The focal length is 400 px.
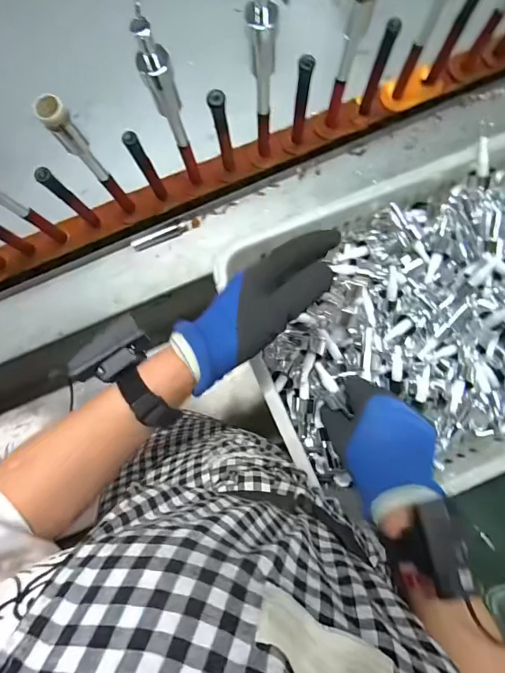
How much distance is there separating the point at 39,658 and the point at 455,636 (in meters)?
0.306

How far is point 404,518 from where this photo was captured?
0.348 m

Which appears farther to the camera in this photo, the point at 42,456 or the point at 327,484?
the point at 327,484

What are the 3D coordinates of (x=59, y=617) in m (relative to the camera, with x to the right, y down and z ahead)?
(-0.080, 0.117, 0.165)

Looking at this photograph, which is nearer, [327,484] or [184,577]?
[184,577]

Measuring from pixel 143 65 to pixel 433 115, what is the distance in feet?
1.445

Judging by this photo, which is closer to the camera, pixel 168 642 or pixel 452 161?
pixel 168 642

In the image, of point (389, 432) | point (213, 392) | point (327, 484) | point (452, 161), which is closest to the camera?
point (389, 432)

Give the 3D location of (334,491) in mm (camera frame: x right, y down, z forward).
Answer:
(114, 216, 559)

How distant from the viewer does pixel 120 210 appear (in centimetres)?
57.8

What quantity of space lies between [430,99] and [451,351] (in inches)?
14.58

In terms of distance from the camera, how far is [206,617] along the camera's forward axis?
0.542 feet

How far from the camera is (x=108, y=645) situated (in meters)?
0.154

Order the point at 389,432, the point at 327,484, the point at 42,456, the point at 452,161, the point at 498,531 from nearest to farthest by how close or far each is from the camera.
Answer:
the point at 42,456 < the point at 389,432 < the point at 452,161 < the point at 327,484 < the point at 498,531

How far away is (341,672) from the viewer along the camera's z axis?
17.1 centimetres

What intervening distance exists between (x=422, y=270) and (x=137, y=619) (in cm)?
49.4

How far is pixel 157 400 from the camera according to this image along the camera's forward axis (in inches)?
13.25

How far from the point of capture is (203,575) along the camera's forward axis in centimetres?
18.1

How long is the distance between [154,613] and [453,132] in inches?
27.59

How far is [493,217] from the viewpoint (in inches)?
18.37

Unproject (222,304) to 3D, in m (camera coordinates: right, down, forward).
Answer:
(-0.026, -0.028, 0.345)

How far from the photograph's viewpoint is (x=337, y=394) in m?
0.467

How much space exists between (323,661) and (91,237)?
0.563m
